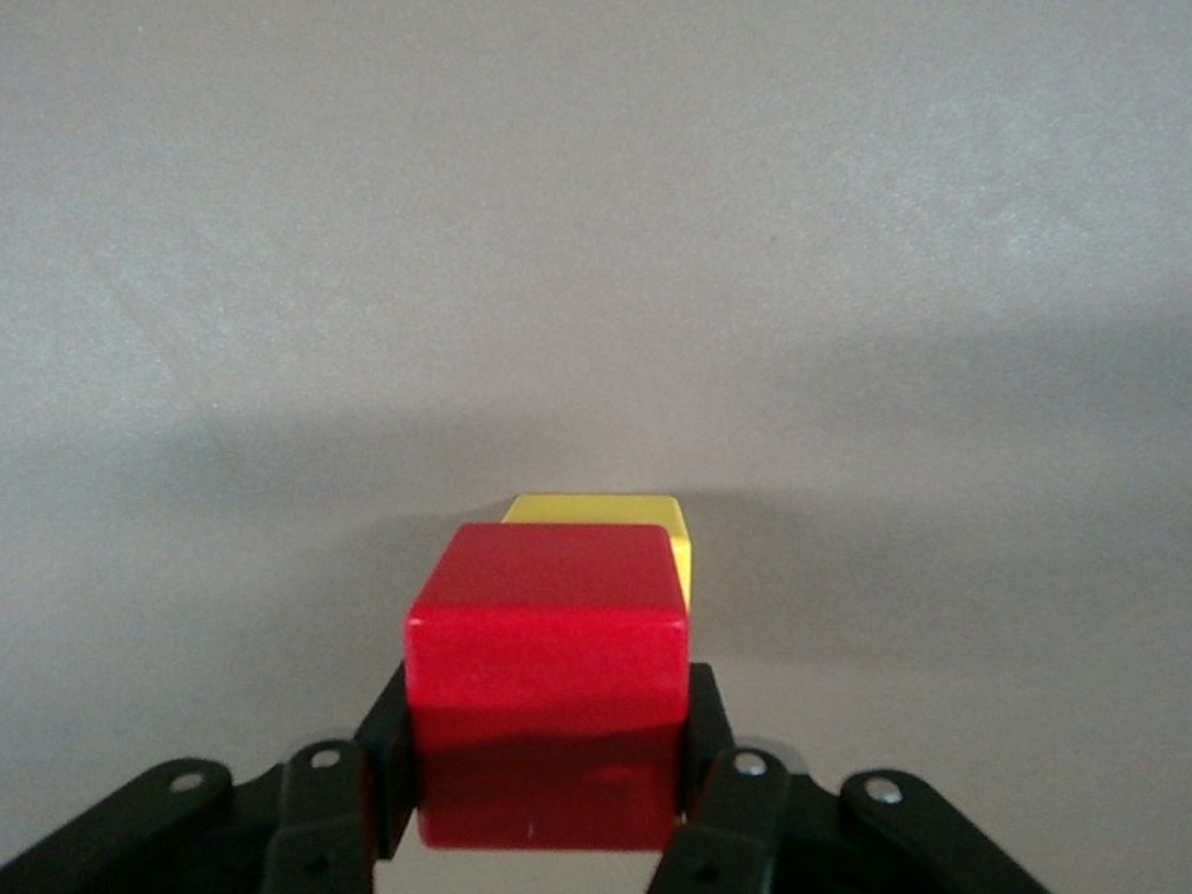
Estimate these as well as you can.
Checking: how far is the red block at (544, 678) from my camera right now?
0.128m
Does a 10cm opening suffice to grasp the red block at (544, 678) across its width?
yes
